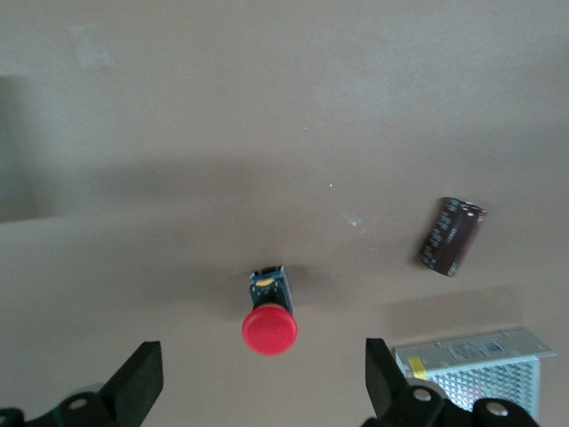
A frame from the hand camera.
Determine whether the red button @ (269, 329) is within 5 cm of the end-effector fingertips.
No.

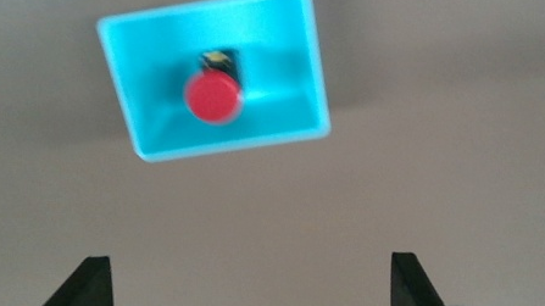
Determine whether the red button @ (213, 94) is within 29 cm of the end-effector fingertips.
Yes.

